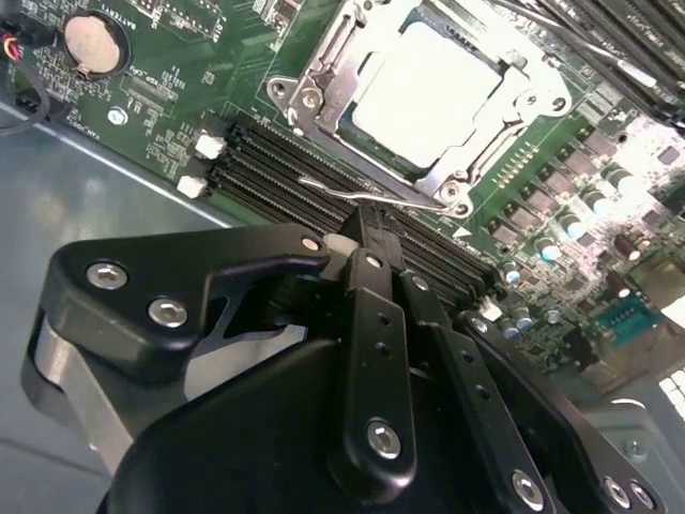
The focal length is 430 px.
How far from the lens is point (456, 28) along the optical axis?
0.147 metres

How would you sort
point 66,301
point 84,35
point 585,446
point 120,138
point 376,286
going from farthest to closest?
point 120,138
point 84,35
point 376,286
point 585,446
point 66,301

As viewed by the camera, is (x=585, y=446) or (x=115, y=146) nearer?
(x=585, y=446)

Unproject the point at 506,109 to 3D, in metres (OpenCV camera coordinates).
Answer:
(0.064, -0.056, 0.163)

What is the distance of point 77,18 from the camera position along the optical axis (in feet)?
0.493

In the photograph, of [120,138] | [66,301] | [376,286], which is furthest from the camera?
[120,138]

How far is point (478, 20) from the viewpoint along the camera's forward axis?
0.482ft

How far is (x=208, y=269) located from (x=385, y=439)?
46 millimetres

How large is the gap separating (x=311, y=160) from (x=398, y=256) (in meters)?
0.069

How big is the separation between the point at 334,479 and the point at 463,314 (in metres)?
0.071

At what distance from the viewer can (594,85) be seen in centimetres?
15.9

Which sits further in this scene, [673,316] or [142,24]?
[673,316]

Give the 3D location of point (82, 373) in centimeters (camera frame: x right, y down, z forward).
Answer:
(-4.1, 1.9, 6.7)

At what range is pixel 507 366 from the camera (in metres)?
0.104

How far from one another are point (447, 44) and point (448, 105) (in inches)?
0.84

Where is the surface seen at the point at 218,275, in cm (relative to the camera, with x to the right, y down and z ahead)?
(-2.4, 0.4, 8.5)

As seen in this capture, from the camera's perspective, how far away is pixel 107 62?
15.9 centimetres

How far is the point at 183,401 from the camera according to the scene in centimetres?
6.9

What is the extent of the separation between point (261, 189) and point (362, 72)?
66mm

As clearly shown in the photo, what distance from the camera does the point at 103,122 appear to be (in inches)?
7.00

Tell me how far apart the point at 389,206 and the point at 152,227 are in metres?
0.101

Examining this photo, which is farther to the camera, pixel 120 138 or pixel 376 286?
pixel 120 138

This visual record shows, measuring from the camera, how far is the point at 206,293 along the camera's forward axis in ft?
0.255
